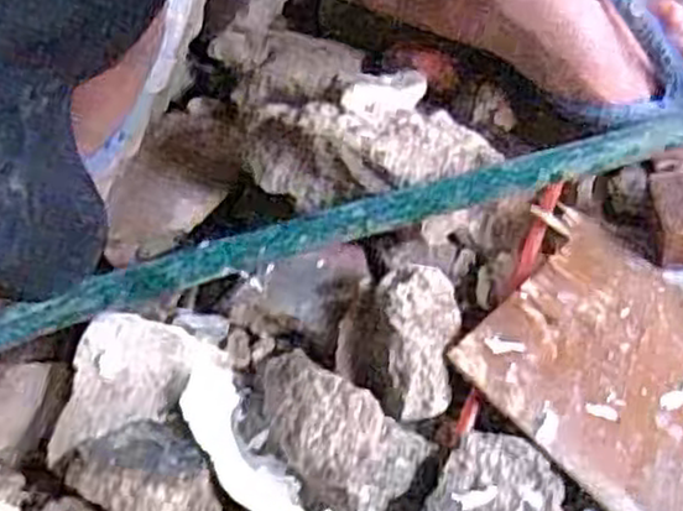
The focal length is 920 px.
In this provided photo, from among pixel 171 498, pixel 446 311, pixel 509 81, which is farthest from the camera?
pixel 509 81

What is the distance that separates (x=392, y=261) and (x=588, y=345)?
0.415ft

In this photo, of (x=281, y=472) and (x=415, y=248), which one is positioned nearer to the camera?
(x=281, y=472)

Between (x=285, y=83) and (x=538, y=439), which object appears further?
(x=285, y=83)

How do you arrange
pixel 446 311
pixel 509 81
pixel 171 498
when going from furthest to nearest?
pixel 509 81 > pixel 446 311 > pixel 171 498

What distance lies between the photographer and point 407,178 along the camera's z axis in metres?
0.499

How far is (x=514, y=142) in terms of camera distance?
0.565 meters

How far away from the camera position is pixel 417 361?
0.480 metres

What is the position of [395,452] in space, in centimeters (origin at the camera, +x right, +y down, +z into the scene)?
(2.7, 9.8, 46.2)

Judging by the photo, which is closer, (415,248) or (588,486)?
(588,486)

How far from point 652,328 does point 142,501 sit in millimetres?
270

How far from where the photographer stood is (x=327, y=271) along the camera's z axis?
0.529 metres

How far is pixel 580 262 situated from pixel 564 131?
0.323 feet

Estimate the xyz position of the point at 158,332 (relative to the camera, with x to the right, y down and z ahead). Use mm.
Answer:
(-96, 41, 503)

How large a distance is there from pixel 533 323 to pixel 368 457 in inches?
4.49

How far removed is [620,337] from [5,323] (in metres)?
0.318

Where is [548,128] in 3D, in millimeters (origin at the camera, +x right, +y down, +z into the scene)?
(128, -79, 559)

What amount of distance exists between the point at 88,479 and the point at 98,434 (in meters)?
0.027

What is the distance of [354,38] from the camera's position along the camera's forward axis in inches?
24.36

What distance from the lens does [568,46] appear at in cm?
51.7

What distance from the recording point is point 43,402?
0.507 metres

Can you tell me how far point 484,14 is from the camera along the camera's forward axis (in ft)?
1.670

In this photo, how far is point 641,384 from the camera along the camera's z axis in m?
0.466
